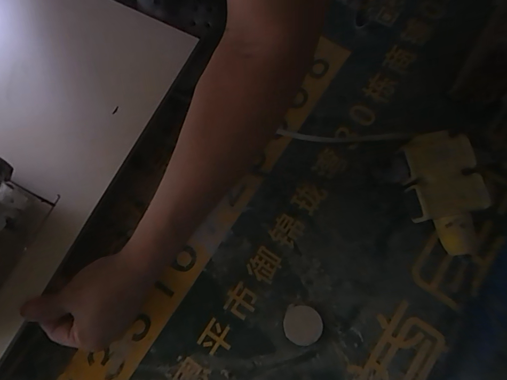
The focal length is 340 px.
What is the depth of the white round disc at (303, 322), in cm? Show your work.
Edge pixels: (303, 305), (303, 346)
Physical size ≈ 4.4 cm
Apparent size = 346 - 305 = 41 px
Distance = focal length · physical size / apparent size = 340 · 4.4 / 41 = 36.5 cm
